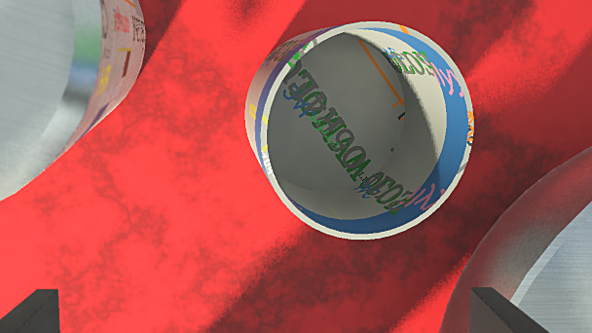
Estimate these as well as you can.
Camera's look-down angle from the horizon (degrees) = 72
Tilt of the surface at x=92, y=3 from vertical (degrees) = 45
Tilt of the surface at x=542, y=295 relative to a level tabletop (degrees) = 0
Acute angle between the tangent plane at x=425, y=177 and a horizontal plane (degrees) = 89
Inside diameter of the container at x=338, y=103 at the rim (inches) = 2.6
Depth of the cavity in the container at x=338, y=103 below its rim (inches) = 1.9
